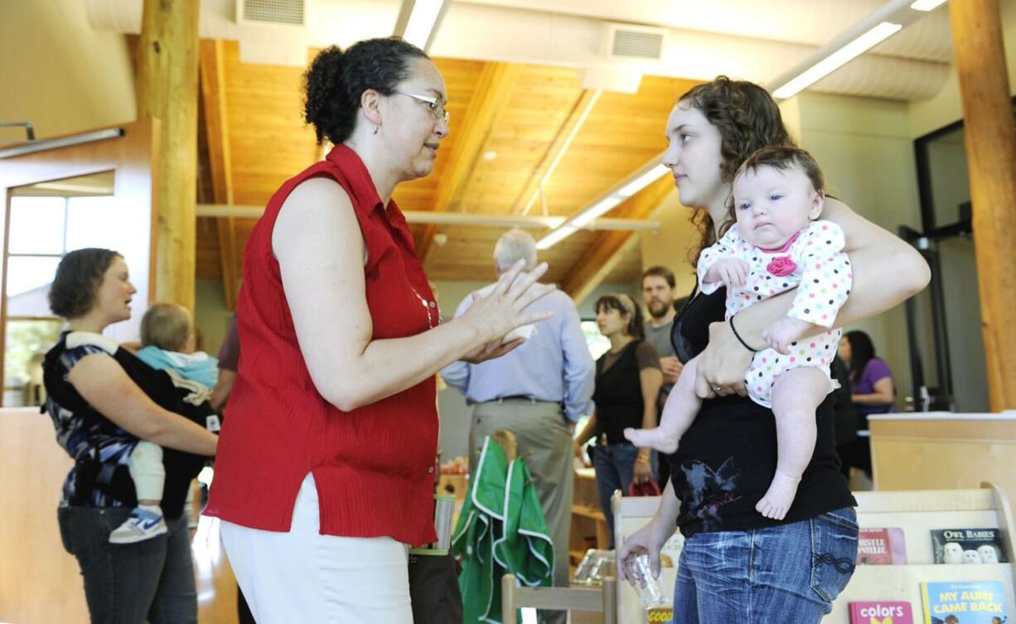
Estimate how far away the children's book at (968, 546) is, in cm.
211.5
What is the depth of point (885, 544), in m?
2.105
